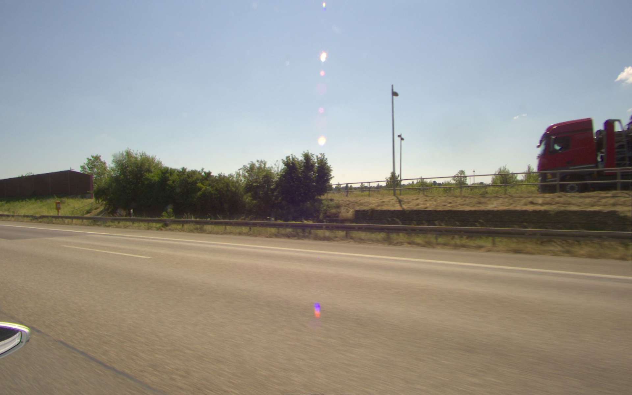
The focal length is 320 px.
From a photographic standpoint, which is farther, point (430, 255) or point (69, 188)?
point (69, 188)

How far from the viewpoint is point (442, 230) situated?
12.4m

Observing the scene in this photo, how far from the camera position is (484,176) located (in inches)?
627

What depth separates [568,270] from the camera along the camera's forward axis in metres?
8.05

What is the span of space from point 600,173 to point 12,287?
72.5 ft

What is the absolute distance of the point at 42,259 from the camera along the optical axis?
934 centimetres

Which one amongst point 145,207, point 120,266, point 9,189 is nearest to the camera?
point 120,266

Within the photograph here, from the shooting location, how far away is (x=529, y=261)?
9172mm

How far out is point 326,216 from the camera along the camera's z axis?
1893cm

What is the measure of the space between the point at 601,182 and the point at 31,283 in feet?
62.8

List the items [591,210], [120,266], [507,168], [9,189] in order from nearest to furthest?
[120,266], [591,210], [507,168], [9,189]

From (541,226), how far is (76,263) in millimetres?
16325

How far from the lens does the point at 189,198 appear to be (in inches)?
1017

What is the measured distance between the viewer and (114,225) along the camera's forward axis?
79.9 ft

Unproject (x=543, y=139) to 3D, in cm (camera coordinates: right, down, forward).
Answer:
(1179, -321, 1677)

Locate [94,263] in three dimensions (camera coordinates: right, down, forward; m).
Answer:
(-5.98, 1.55, 8.72)

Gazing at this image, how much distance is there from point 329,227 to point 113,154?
26501 millimetres

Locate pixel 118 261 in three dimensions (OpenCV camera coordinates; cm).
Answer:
(-557, 156, 909)

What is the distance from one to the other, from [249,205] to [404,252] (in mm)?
14765

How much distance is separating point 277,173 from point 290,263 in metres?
13.2

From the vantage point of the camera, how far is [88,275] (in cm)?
717

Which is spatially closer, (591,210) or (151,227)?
(591,210)

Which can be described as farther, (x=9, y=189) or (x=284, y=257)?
(x=9, y=189)
